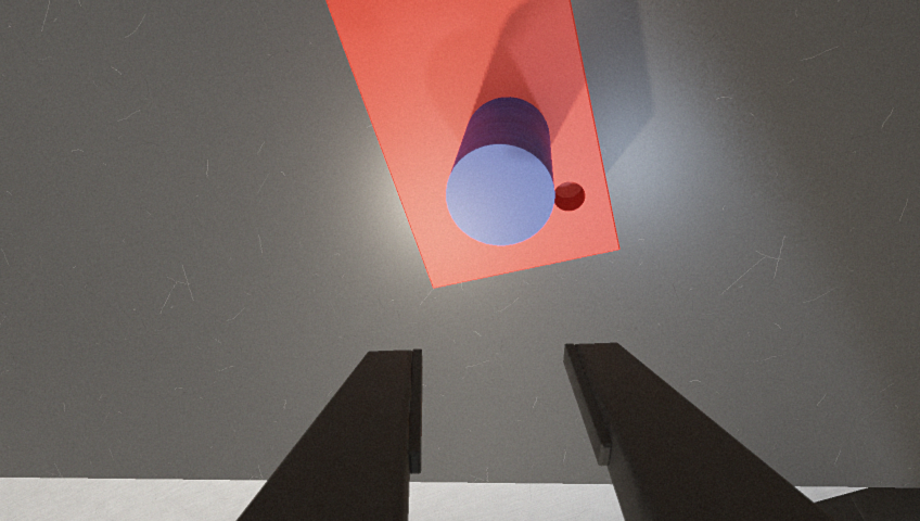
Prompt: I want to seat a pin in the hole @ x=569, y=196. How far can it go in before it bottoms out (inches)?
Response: 0.5

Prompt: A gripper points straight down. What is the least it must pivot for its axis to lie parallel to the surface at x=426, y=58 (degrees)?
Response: 90

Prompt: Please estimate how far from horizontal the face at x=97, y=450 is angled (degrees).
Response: 0

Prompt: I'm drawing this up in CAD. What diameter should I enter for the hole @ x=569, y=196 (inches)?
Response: 0.4

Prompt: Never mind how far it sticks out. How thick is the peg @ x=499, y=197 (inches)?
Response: 1.1

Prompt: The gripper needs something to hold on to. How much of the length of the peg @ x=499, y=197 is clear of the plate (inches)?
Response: 2.0

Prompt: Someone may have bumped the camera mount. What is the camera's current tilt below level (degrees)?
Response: 61

